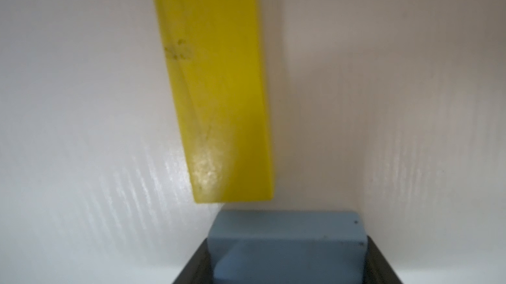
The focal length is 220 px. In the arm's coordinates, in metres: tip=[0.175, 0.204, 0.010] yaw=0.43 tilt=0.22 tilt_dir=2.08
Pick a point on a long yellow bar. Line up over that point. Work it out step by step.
Long yellow bar: pixel (214, 73)
Going straight down, the gripper lands at: (283, 254)
Gap right in the image ≈ -0.023 m
Gap up in the image ≈ 0.071 m
Image right, in the arm's axes = (cos(yaw), sin(yaw)) = (cos(0.43), sin(0.43)) = (0.909, 0.417)
Image up, in the arm's axes = (-sin(yaw), cos(yaw)) = (-0.417, 0.909)
Move = gap right × image right + gap up × image up = -0.023 × (0.909, 0.417) + 0.071 × (-0.417, 0.909) = (-0.051, 0.055) m
Target = tip + move = (0.175, 0.204) + (-0.051, 0.055) = (0.124, 0.259) m
Length of the move = √((-0.051)² + 0.055²) = 0.075 m
Lined up before the move (within 0.02 m)? 0.075 ≥ 0.02, so no
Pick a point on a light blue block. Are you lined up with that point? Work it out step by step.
Light blue block: pixel (285, 251)
Going straight down, the gripper lands at: (283, 254)
Gap right in the image ≈ 0.001 m
Gap up in the image ≈ 0.012 m
Image right, in the arm's axes = (cos(yaw), sin(yaw)) = (cos(0.43), sin(0.43)) = (0.909, 0.417)
Image up, in the arm's axes = (-sin(yaw), cos(yaw)) = (-0.417, 0.909)
Move = gap right × image right + gap up × image up = 0.001 × (0.909, 0.417) + 0.012 × (-0.417, 0.909) = (-0.004, 0.011) m
Target = tip + move = (0.175, 0.204) + (-0.004, 0.011) = (0.171, 0.215) m
Length of the move = √((-0.004)² + 0.011²) = 0.012 m
Lined up (within 0.02 m)? 0.012 < 0.02, so yes
